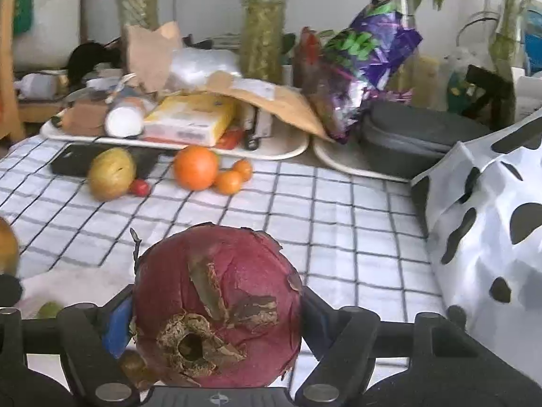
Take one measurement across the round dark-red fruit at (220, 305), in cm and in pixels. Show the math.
Physical size ≈ 5.5 cm
Endpoints: (132, 303), (301, 307)
Size in pixels = √((301 − 132)² + (307 − 303)²) = 169 px
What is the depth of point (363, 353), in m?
0.07
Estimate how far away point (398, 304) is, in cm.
27.3
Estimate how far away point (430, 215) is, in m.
0.33
